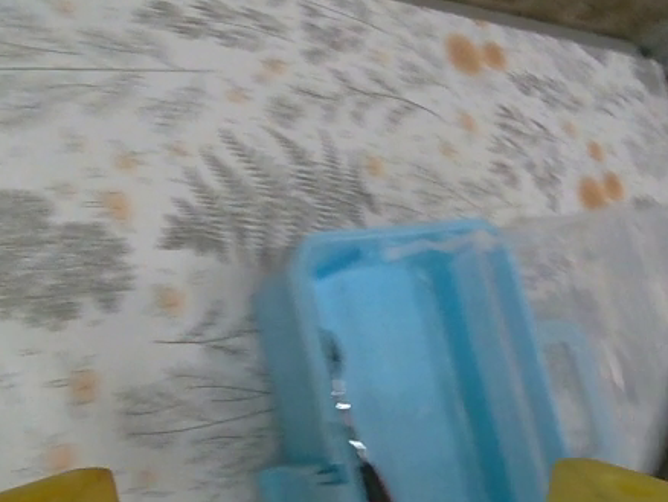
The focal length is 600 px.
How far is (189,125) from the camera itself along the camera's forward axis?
35.9 centimetres

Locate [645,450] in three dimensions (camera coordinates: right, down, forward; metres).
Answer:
(0.265, 0.170, 0.499)

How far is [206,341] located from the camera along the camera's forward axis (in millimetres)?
324

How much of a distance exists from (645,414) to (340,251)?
1.183ft

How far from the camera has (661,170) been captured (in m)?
0.65

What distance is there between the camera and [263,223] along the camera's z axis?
365 millimetres

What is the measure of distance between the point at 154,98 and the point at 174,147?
3.2 cm

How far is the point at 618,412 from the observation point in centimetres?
49.3

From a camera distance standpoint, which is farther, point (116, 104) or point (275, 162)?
point (275, 162)

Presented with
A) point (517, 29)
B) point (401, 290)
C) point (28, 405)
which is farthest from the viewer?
point (517, 29)

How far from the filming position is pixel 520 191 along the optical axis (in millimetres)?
508

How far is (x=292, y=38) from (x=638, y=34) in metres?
0.51

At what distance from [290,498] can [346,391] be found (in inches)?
3.09

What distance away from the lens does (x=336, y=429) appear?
271 mm

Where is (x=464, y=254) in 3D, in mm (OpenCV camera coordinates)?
(72, 2, 332)

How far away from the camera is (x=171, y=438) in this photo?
29.9 cm

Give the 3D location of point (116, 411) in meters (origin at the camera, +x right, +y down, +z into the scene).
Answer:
(-0.108, 0.080, 0.289)

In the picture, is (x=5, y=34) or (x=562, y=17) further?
(x=562, y=17)

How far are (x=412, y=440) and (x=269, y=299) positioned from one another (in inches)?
5.39

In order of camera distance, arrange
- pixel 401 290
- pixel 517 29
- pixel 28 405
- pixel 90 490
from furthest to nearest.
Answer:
pixel 517 29
pixel 401 290
pixel 28 405
pixel 90 490

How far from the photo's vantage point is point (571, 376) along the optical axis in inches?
18.70

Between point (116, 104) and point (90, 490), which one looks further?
point (116, 104)

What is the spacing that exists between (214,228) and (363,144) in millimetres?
138
